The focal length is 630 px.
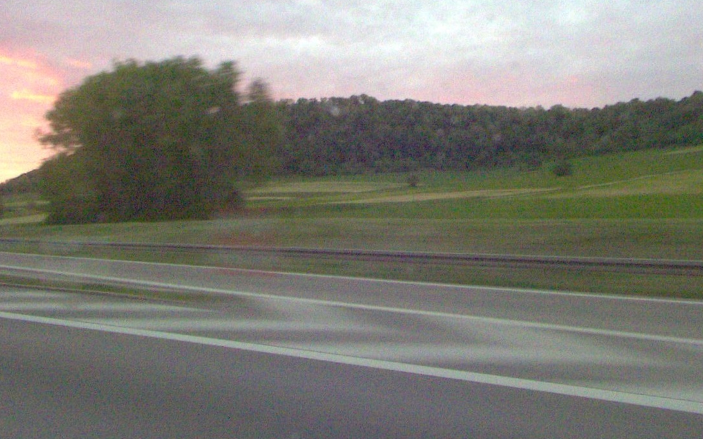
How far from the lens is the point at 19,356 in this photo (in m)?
7.22

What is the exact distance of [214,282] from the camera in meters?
16.7

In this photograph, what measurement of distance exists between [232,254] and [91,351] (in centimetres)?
409

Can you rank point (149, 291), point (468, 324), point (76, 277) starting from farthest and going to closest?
point (76, 277) → point (149, 291) → point (468, 324)

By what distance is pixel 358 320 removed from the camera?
32.4 feet

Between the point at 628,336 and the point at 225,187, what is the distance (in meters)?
66.6

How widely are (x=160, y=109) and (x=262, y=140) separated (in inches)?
449

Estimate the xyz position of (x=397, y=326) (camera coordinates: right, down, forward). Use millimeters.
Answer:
(674, 1467, 9013)

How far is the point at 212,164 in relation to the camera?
75561mm

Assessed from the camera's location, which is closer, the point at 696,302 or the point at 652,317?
the point at 652,317

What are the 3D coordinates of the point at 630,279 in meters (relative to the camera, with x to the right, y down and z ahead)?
(7.60, 1.59, 16.83)

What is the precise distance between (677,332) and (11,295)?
12.7 metres

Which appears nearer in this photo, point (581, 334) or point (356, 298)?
point (581, 334)

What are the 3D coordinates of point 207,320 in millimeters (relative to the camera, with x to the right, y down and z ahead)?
(-2207, 1495, 9890)

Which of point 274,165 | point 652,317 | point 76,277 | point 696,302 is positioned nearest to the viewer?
point 652,317

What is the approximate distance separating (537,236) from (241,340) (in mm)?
14983

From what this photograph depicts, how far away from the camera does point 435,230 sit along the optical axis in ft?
80.8

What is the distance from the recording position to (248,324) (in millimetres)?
9385

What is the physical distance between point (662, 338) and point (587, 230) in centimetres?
1267

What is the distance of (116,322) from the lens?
32.3ft

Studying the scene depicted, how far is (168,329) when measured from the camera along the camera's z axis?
901 centimetres

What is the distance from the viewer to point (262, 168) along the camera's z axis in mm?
71652

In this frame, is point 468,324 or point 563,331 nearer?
point 563,331
